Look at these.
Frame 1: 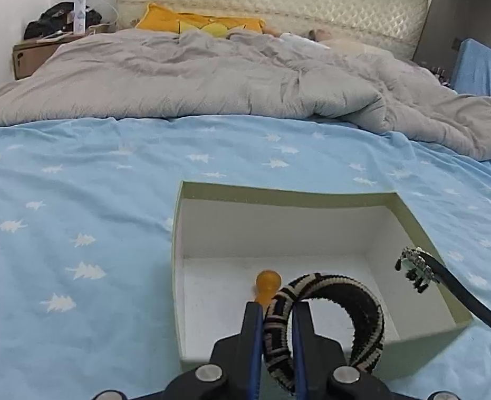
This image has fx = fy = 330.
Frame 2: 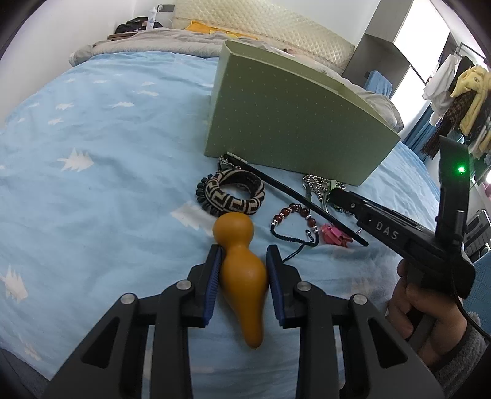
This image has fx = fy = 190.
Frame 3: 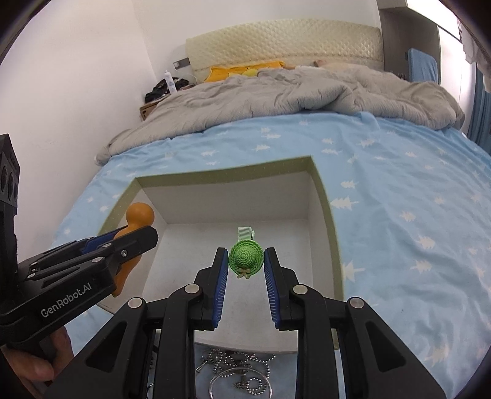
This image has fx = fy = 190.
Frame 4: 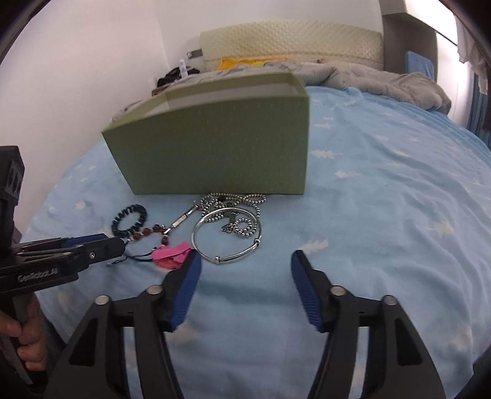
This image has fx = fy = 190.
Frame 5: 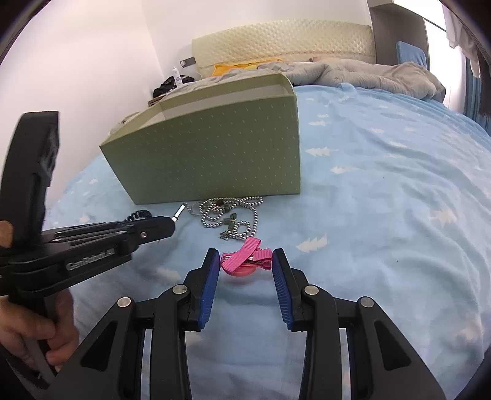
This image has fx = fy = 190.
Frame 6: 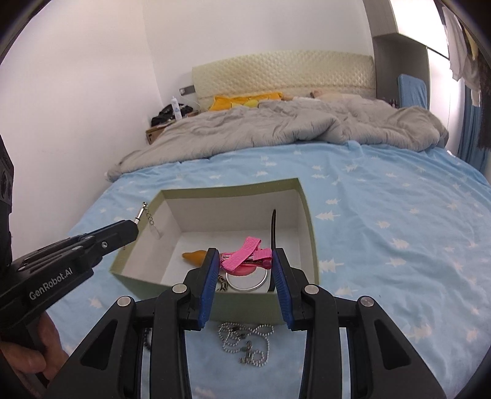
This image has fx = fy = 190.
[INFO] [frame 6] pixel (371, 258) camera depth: 24.6 centimetres
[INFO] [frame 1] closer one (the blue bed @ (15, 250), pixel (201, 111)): the blue bed @ (15, 250)
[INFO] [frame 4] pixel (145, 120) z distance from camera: 15.7 centimetres
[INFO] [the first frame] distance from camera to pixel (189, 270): 35.1 centimetres
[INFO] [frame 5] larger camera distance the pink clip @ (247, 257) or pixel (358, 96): pixel (358, 96)
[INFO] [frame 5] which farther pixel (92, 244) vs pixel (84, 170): pixel (84, 170)
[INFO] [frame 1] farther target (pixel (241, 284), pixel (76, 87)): pixel (76, 87)
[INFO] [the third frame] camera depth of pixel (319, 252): 17.0 centimetres
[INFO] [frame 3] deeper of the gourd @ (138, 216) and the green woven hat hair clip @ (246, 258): the gourd
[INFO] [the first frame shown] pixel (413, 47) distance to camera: 163.2 centimetres
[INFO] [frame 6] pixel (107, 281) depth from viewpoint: 28.8 centimetres
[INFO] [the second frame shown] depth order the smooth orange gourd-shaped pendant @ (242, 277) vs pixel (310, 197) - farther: pixel (310, 197)
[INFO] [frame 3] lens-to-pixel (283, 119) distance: 49.7 centimetres
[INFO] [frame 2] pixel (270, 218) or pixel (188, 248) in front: pixel (188, 248)
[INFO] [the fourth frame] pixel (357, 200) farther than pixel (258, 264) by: 3.3 centimetres
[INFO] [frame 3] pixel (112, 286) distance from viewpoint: 7.4 centimetres
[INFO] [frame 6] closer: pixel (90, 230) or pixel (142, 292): pixel (142, 292)
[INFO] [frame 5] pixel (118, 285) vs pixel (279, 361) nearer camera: pixel (279, 361)
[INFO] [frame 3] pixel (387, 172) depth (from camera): 28.6 centimetres
